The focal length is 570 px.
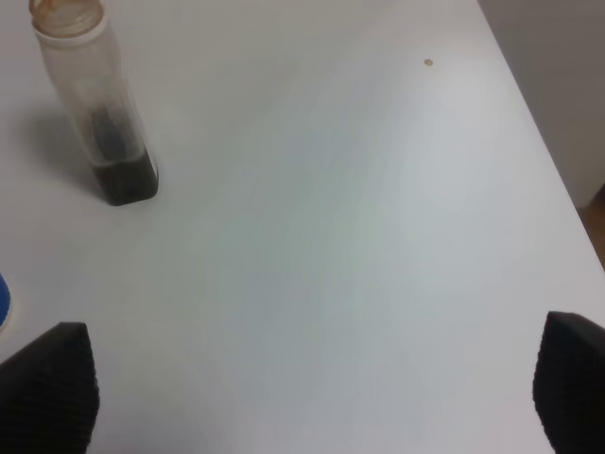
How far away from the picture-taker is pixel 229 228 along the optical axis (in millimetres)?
420

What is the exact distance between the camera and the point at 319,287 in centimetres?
39.3

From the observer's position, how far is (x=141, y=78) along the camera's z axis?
20.06 inches

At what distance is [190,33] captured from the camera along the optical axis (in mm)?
547

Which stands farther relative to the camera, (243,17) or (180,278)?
(243,17)

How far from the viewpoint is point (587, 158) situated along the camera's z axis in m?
1.018

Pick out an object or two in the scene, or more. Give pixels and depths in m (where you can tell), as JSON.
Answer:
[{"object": "bottle", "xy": [95, 99], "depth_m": 0.343}, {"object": "blue cup", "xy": [3, 303]}]

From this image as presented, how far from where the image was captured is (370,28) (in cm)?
55.8

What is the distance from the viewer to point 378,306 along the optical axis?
386 mm

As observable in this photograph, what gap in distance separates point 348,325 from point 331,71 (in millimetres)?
253

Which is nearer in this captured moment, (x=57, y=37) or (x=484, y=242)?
(x=57, y=37)

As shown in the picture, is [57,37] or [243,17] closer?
[57,37]

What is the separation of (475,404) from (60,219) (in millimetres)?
312

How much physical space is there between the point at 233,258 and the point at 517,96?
295mm

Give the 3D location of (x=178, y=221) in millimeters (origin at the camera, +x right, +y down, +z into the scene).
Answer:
(-91, -7, 422)

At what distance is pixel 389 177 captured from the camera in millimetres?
451

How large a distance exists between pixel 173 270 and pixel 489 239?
0.751 ft

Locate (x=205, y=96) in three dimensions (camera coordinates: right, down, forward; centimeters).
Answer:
(-8.3, -11.7, 49.9)
